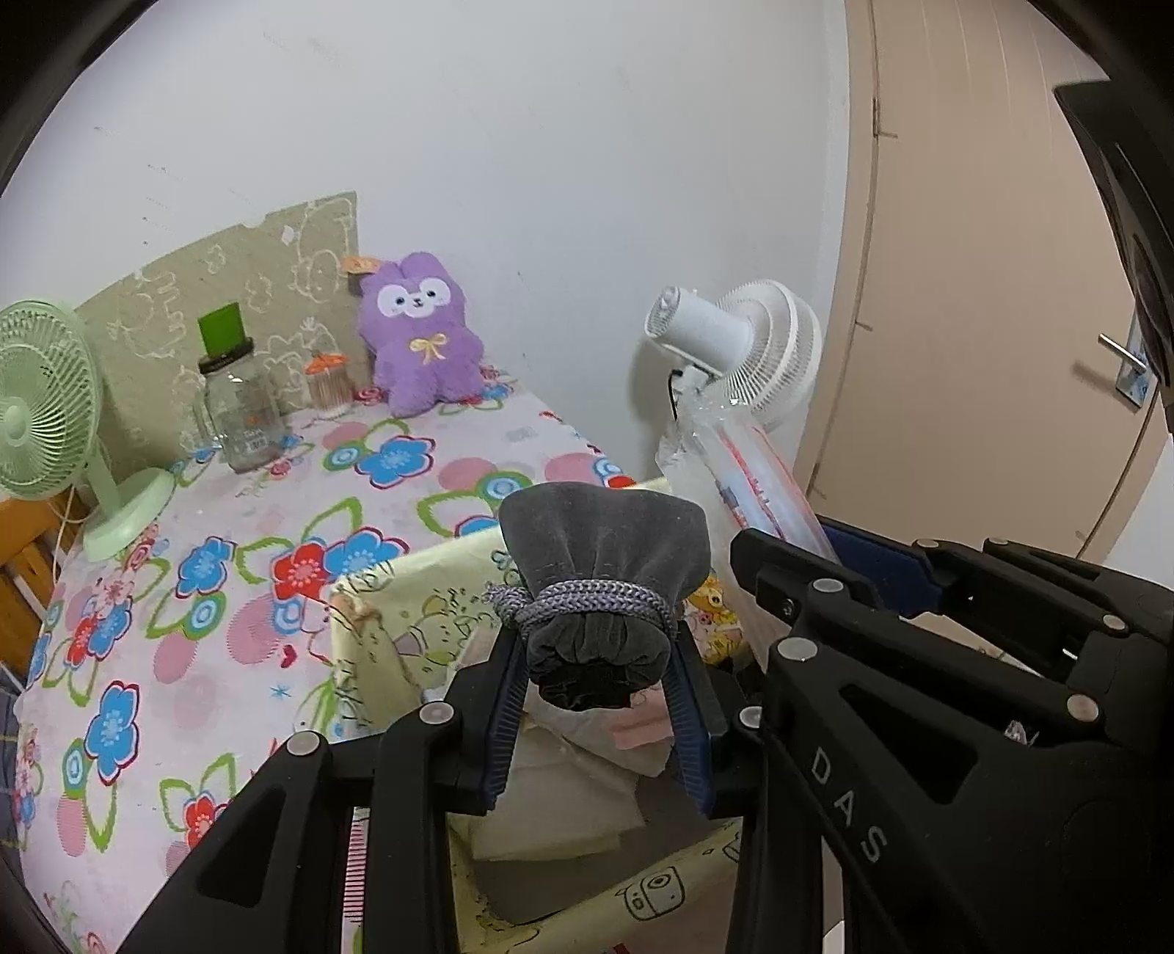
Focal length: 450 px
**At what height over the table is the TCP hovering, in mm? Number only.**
114

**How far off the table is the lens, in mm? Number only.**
224

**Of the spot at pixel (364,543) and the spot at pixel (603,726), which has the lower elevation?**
spot at pixel (364,543)

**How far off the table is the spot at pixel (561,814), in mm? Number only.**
51

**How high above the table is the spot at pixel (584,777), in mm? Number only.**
53

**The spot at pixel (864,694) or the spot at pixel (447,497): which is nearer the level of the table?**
spot at pixel (447,497)

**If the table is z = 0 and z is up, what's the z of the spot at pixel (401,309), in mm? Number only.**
116

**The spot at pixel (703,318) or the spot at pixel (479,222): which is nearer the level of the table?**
spot at pixel (703,318)

